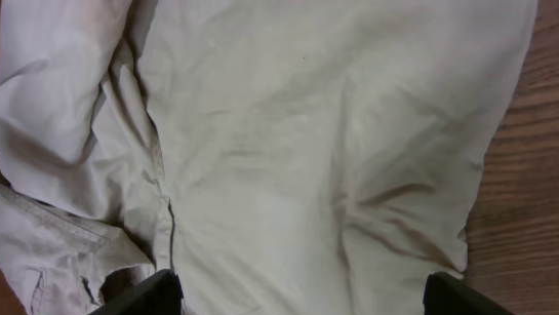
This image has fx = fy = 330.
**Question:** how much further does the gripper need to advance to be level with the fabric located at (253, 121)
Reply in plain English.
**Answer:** Counting only the direction the gripper points, the fabric located at (253, 121) is ahead of the jaw tips by 181 mm.

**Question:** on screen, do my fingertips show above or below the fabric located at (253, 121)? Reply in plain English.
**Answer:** The fingertips appear below the fabric located at (253, 121) in the image.

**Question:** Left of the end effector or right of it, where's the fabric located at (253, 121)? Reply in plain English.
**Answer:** The side of the gripper that the fabric located at (253, 121) is on is the left.

